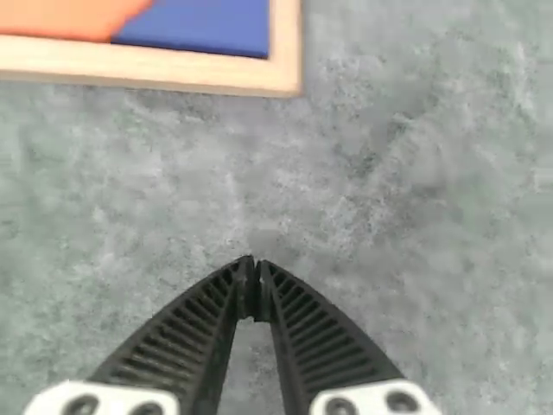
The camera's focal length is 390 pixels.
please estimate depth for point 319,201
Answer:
Approx. 13.9 cm.
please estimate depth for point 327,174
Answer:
Approx. 14.1 cm.
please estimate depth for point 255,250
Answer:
Approx. 13.4 cm.
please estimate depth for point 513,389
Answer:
Approx. 15.0 cm.
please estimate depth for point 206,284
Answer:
Approx. 10.9 cm.
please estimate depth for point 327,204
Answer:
Approx. 14.0 cm.
